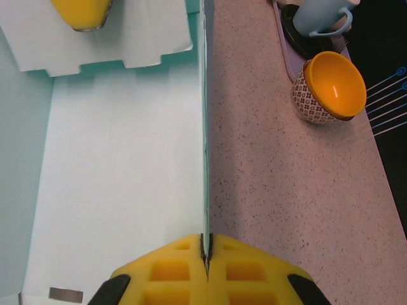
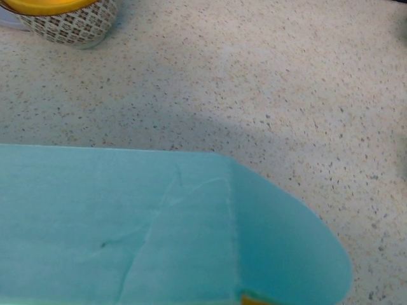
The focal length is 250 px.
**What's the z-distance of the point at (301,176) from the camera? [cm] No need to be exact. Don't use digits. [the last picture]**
twenty-two centimetres

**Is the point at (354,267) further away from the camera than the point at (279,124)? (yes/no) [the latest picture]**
no

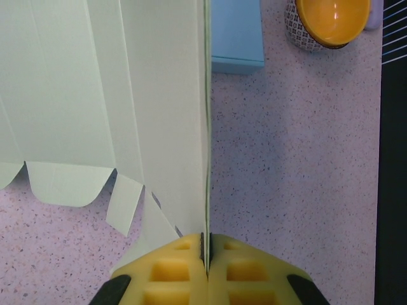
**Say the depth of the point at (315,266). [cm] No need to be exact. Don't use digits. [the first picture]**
thirty-three centimetres

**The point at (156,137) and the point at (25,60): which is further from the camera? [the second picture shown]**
the point at (25,60)

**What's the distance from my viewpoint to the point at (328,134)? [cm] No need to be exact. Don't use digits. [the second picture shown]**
twenty-four centimetres

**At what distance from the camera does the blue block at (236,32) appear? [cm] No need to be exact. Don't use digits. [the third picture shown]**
thirty-two centimetres

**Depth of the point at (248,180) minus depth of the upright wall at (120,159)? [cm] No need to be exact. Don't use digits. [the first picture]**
twenty centimetres

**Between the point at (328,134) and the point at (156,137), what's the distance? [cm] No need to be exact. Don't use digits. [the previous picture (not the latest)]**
sixteen centimetres

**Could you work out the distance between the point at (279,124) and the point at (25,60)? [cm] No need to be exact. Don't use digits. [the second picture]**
twenty-eight centimetres

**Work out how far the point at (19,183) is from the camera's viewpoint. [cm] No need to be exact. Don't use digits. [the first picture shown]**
twelve centimetres

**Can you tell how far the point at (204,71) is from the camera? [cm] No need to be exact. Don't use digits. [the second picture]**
twenty-seven centimetres

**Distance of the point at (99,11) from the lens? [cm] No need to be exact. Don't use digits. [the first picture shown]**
ten centimetres

